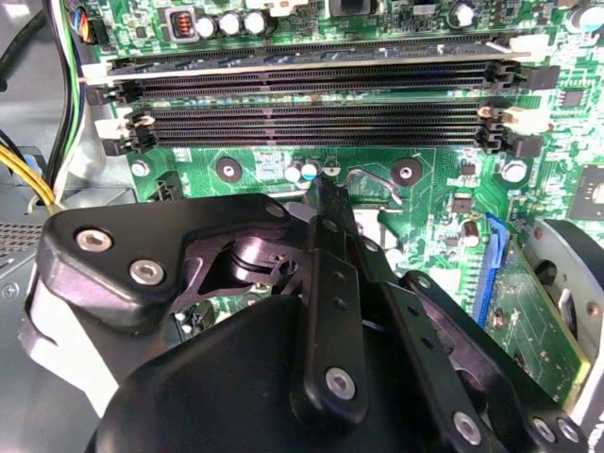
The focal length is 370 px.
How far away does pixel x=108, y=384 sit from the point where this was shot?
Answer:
6.2 cm
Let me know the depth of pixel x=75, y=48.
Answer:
14.9 cm
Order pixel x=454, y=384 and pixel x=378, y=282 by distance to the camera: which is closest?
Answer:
pixel x=454, y=384
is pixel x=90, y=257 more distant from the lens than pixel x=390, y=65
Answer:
nope
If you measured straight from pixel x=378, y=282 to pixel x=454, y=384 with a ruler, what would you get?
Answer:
3.4 cm
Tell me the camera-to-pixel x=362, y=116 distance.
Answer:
13.6 cm
